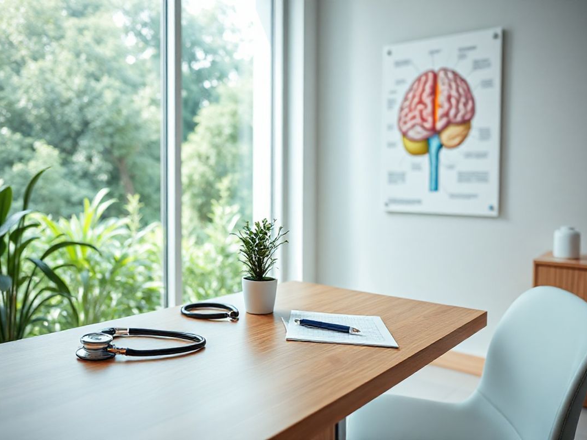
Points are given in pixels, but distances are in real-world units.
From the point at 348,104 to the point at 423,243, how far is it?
108cm

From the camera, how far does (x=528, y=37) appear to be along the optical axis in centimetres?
293

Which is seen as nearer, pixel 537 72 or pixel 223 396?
pixel 223 396

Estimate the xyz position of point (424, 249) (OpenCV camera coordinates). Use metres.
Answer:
(0.82, 0.19, 3.36)

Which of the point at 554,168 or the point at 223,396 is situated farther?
the point at 554,168

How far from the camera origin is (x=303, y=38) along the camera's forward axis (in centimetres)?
363

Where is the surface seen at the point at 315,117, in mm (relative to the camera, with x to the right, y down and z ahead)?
(156, -725, 3807)

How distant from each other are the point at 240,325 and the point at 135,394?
1.47 feet

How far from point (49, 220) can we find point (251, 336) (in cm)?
156

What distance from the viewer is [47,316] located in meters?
2.41

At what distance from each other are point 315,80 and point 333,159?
1.89 feet

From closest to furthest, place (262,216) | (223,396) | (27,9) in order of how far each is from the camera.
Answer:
(223,396) < (27,9) < (262,216)

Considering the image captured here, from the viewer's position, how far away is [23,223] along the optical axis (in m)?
2.22

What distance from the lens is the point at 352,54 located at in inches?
142

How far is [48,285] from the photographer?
2427mm

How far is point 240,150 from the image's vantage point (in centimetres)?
347

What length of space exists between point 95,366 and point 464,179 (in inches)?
102

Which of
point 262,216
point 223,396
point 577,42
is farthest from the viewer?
point 262,216

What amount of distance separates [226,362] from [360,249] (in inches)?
104

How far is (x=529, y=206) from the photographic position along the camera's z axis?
2973 mm

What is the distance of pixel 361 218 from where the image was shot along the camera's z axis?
11.9 ft

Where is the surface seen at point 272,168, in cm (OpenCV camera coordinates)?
(-15, -36, 375)
